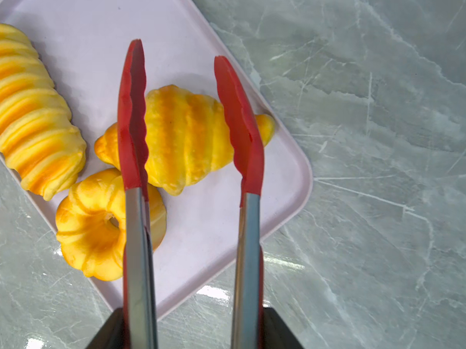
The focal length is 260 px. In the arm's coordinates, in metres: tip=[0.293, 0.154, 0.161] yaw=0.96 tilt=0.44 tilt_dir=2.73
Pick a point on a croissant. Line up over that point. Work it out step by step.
Croissant: at (25, 110)
Where the gripper would land: (211, 226)
Gap right in the picture ≈ -0.151 m
Gap up in the picture ≈ 0.095 m
Picture right, in the arm's axes = (cos(yaw), sin(yaw)) = (cos(0.96), sin(0.96)) = (0.574, 0.819)
Picture up, in the arm's axes = (-sin(yaw), cos(yaw)) = (-0.819, 0.574)
Move = gap right × picture right + gap up × picture up = -0.151 × (0.574, 0.819) + 0.095 × (-0.819, 0.574) = (-0.164, -0.069) m
Target = tip + move = (0.293, 0.154) + (-0.164, -0.069) = (0.129, 0.085) m
Distance to move = √((-0.164)² + (-0.069)²) = 0.178 m
Lined up already (within 0.02 m)? 0.178 ≥ 0.02, so no
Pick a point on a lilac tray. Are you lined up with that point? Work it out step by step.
Lilac tray: at (91, 0)
Where the gripper would land: (211, 226)
Gap right in the picture ≈ -0.112 m
Gap up in the picture ≈ 0.196 m
Picture right, in the arm's axes = (cos(yaw), sin(yaw)) = (cos(0.96), sin(0.96)) = (0.574, 0.819)
Picture up, in the arm's axes = (-sin(yaw), cos(yaw)) = (-0.819, 0.574)
Move = gap right × picture right + gap up × picture up = -0.112 × (0.574, 0.819) + 0.196 × (-0.819, 0.574) = (-0.225, 0.021) m
Target = tip + move = (0.293, 0.154) + (-0.225, 0.021) = (0.068, 0.175) m
Distance to move = √((-0.225)² + 0.021²) = 0.226 m
Lined up (within 0.02 m)? 0.226 ≥ 0.02, so no
